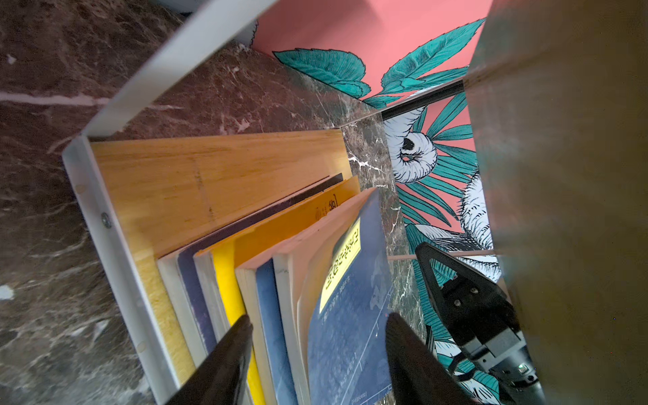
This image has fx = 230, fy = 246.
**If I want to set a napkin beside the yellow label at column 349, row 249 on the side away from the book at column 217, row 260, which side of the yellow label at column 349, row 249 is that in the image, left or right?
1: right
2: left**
1

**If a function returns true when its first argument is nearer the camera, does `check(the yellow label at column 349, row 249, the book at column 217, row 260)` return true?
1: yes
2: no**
2

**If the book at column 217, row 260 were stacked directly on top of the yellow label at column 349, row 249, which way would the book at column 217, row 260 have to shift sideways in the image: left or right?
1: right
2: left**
1

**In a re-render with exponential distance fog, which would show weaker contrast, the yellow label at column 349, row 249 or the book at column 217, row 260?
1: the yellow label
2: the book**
1

